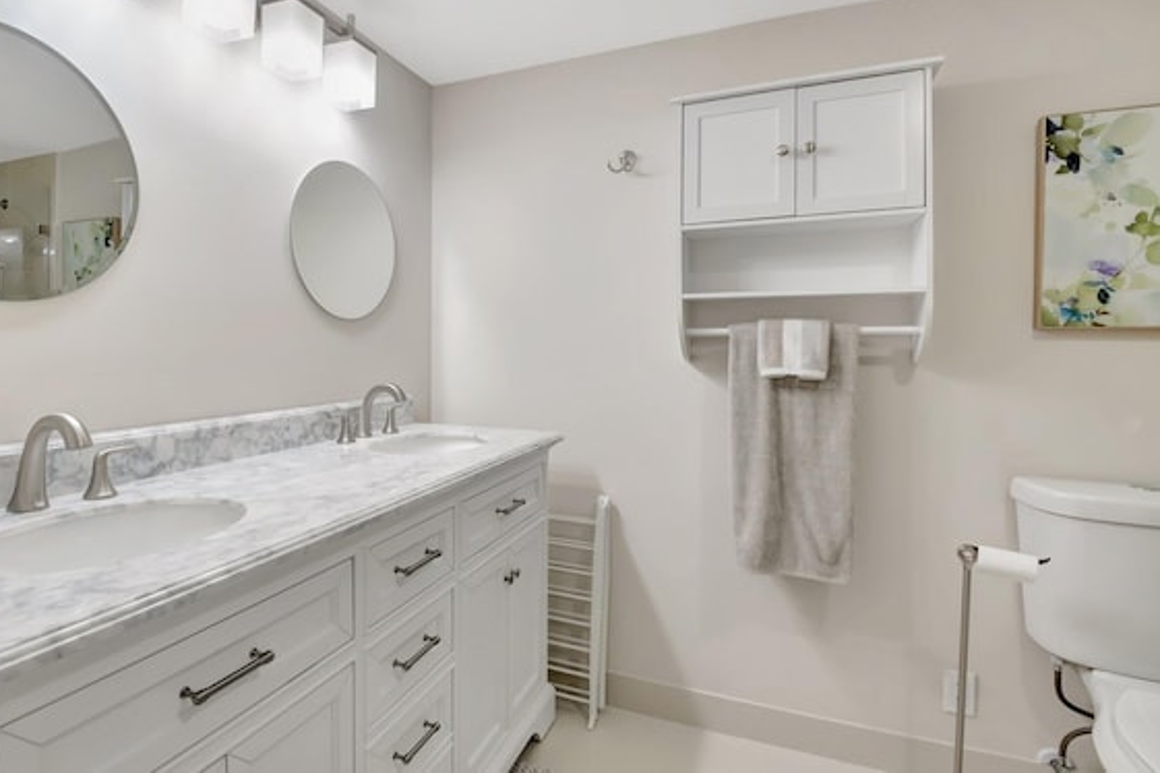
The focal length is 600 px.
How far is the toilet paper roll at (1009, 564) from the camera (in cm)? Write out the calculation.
Opposite edges: (976, 557), (1039, 571)
True size ≈ 14.7 cm
Apparent size = sqrt((1039 - 976)^2 + (571 - 557)^2) = 65 px
Distance = focal length * true size / apparent size = 600 * 14.7 / 65 = 135.7 cm
